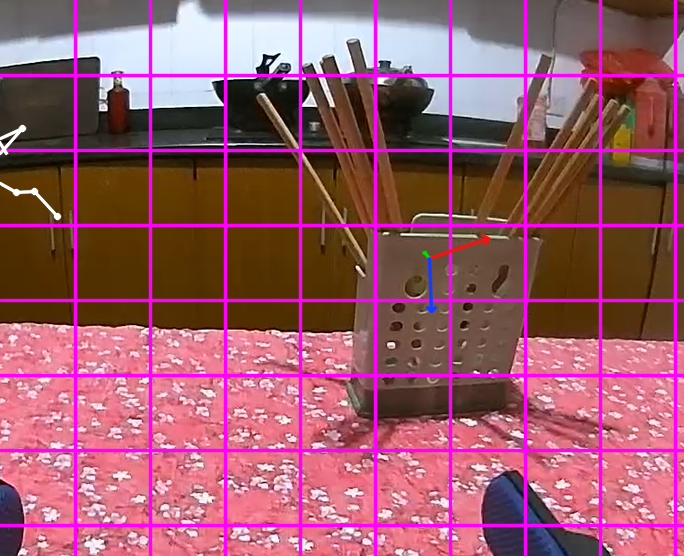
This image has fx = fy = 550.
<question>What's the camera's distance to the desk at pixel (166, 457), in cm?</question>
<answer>About 34 cm</answer>
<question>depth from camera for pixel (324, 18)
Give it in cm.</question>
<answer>About 191 cm</answer>
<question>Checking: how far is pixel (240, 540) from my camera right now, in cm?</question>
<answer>About 27 cm</answer>
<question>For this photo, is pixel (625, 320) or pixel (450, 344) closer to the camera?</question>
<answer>Pixel (450, 344)</answer>
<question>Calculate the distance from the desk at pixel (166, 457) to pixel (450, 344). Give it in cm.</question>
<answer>About 22 cm</answer>
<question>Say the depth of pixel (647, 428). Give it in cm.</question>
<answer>About 42 cm</answer>
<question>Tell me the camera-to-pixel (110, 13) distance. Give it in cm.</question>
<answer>About 176 cm</answer>
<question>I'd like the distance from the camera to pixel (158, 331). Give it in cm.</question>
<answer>About 53 cm</answer>
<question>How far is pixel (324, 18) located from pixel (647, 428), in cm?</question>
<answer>About 187 cm</answer>
